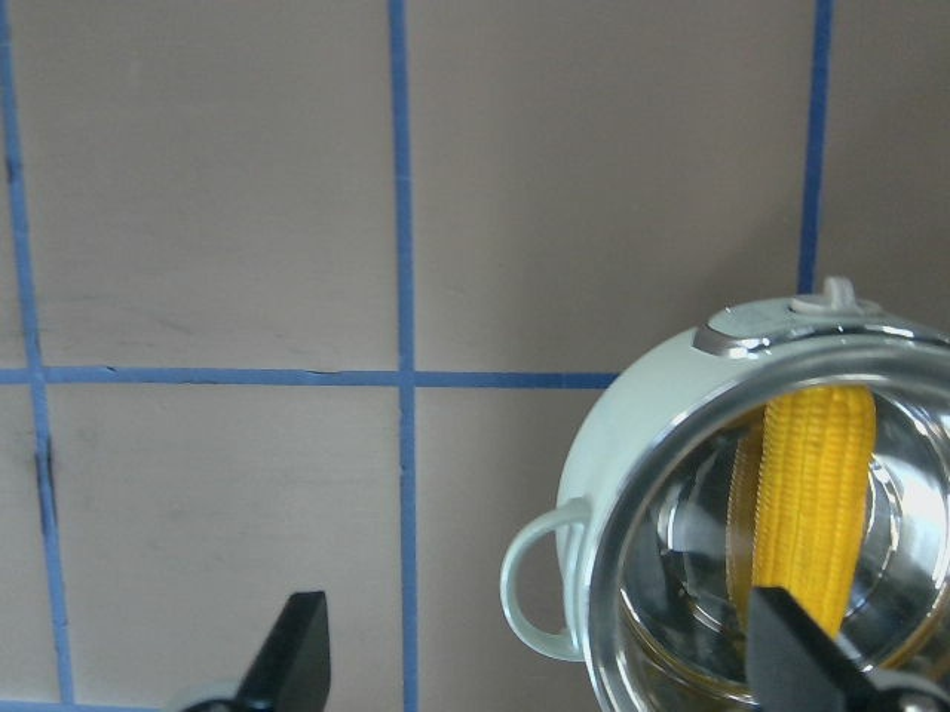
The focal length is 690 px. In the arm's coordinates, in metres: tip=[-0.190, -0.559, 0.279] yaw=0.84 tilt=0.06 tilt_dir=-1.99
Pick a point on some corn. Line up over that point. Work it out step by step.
Corn: at (820, 429)
Where the gripper would land: (522, 397)
Error right in the image ≈ 0.142 m
Error up in the image ≈ 0.002 m
Image right, in the arm's axes = (cos(yaw), sin(yaw)) = (cos(0.84), sin(0.84)) = (0.667, 0.745)
Image up, in the arm's axes = (-sin(yaw), cos(yaw)) = (-0.745, 0.667)
Move = error right * image right + error up * image up = 0.142 * (0.667, 0.745) + 0.002 * (-0.745, 0.667) = (0.093, 0.107) m
Goal = tip + move = (-0.190, -0.559) + (0.093, 0.107) = (-0.097, -0.452) m
Distance to move = sqrt(0.093^2 + 0.107^2) = 0.142 m
Lined up before the move (within 0.02 m)? 0.142 >= 0.02, so no
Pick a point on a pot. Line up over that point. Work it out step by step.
Pot: at (639, 518)
Where the gripper would land: (522, 397)
Error right in the image ≈ 0.050 m
Error up in the image ≈ -0.030 m
Image right, in the arm's axes = (cos(yaw), sin(yaw)) = (cos(0.84), sin(0.84)) = (0.667, 0.745)
Image up, in the arm's axes = (-sin(yaw), cos(yaw)) = (-0.745, 0.667)
Move = error right * image right + error up * image up = 0.050 * (0.667, 0.745) + (-0.030) * (-0.745, 0.667) = (0.056, 0.017) m
Goal = tip + move = (-0.190, -0.559) + (0.056, 0.017) = (-0.134, -0.542) m
Distance to move = sqrt(0.056^2 + 0.017^2) = 0.059 m
Lined up before the move (within 0.02 m)? 0.059 >= 0.02, so no
